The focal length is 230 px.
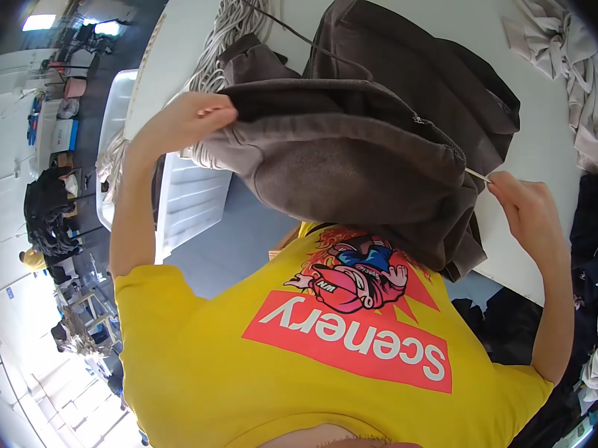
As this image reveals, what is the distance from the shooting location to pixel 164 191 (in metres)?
0.82

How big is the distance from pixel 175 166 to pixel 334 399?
928 mm

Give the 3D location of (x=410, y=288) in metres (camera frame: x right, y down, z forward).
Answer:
(0.138, 0.079, 0.255)

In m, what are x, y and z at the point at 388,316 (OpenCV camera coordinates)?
(0.094, 0.096, 0.214)

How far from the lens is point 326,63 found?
34.5 centimetres

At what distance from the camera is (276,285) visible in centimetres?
25.4

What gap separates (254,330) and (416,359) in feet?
0.51

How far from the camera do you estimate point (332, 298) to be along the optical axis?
227mm

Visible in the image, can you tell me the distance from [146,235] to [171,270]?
6.5 centimetres

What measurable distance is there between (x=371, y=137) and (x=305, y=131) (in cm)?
7.4

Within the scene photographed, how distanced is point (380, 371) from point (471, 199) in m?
0.25

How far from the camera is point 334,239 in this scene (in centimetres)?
33.9

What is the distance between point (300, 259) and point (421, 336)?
7.02 inches

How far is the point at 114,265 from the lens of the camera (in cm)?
24.5

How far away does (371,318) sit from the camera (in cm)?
20.9

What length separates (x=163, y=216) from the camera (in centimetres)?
86.1

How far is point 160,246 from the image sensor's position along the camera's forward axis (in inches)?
36.12

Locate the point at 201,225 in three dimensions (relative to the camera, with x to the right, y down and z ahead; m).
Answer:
(-0.586, 0.004, 1.306)
